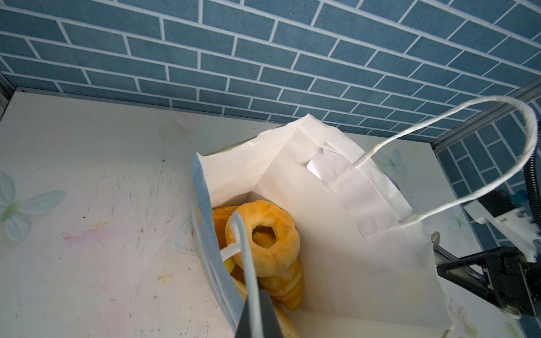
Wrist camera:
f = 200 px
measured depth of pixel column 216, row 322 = 30.8 cm
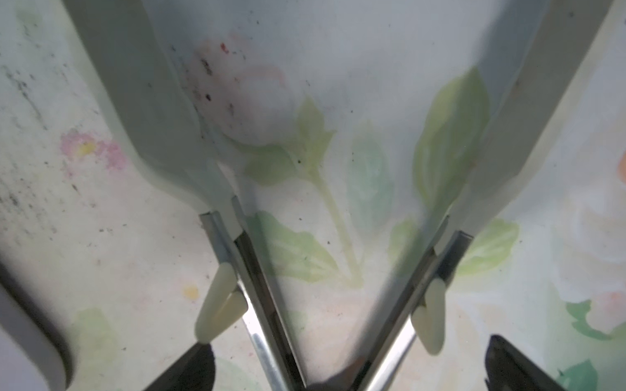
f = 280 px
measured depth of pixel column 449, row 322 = 12.7 cm
